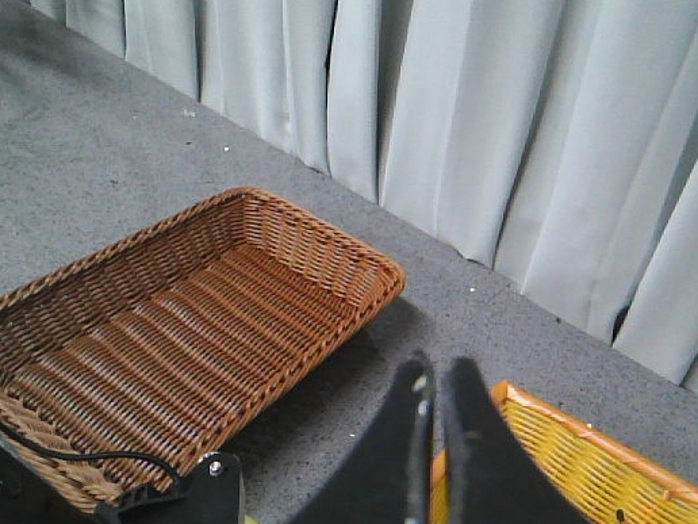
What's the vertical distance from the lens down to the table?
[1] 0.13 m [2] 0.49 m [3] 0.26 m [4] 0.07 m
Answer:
2
